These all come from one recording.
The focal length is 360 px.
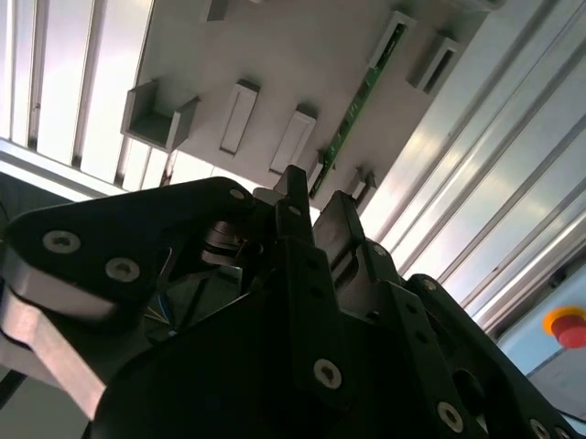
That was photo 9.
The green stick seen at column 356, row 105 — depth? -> 263 mm
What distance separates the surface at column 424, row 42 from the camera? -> 246 mm
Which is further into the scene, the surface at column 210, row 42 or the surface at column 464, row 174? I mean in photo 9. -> the surface at column 464, row 174
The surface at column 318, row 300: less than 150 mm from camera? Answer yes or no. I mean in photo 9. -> yes
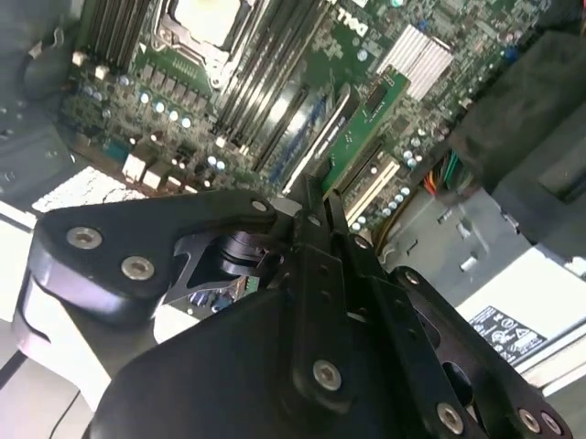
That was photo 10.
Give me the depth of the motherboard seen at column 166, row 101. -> 325 mm
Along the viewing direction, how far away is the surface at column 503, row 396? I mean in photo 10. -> 86 mm
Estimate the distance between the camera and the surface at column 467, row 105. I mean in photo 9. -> 271 mm
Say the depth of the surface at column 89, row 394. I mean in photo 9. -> 64 mm
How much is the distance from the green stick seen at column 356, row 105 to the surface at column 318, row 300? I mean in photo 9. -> 211 mm
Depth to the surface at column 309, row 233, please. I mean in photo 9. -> 111 mm
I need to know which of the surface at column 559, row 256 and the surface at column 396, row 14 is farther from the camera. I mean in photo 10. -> the surface at column 396, row 14
